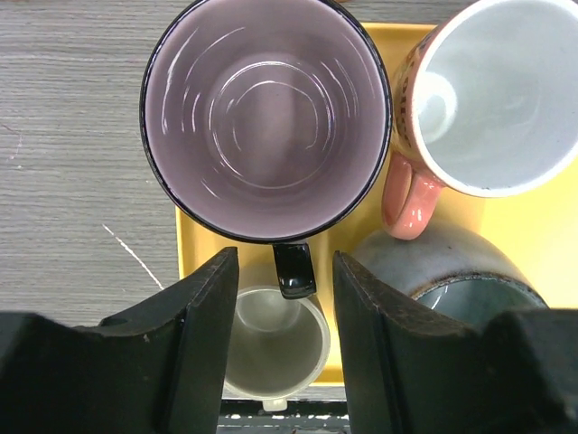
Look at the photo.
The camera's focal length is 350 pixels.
depth order the purple cup at (266, 117) vs the white cup at (501, 90) - farther ... the purple cup
the spot at pixel (379, 354) camera range ... 7.6cm
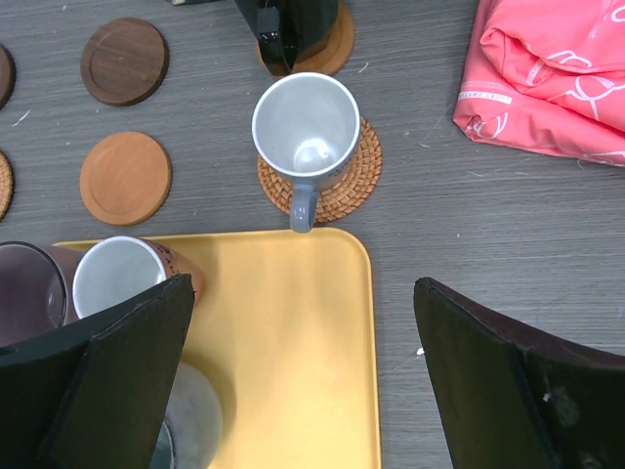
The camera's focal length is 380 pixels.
depth order the wicker coaster at (356, 186) vs the black cup at (303, 20) - farther ... the wicker coaster
the orange-brown coaster at (337, 44) camera range ... 33.8cm
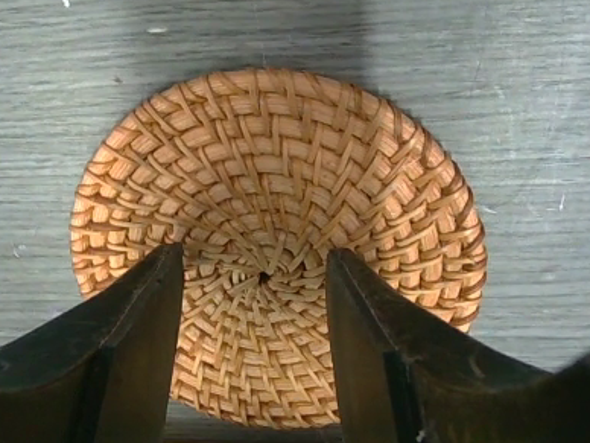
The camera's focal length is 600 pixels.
depth order the spot at pixel (234, 117) vs the spot at pixel (64, 332) - farther ... the spot at pixel (234, 117)
the spot at pixel (429, 116) camera range ... 13.8cm
